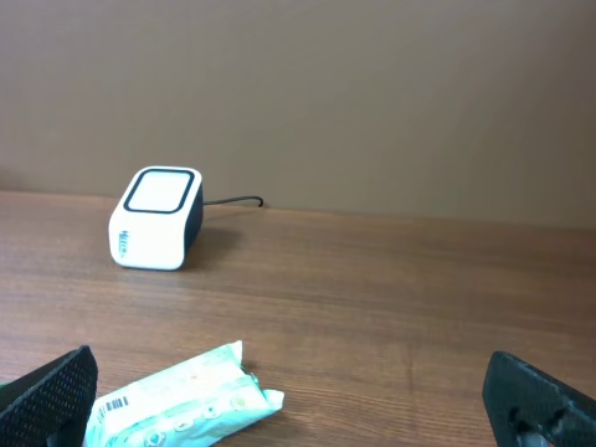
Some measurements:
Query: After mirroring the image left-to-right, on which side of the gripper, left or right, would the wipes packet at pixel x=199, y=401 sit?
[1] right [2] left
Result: [1] right
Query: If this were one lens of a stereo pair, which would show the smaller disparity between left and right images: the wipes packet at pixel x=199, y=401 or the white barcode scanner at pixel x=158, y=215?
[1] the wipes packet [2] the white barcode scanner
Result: [2] the white barcode scanner
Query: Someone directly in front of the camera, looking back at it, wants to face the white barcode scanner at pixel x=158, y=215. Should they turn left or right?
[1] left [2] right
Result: [2] right
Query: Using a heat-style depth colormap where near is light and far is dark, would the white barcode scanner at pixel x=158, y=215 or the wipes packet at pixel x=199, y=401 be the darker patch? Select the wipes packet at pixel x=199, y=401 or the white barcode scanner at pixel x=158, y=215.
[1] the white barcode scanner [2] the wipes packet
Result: [1] the white barcode scanner
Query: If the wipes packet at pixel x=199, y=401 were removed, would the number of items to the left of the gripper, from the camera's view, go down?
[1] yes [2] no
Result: [1] yes
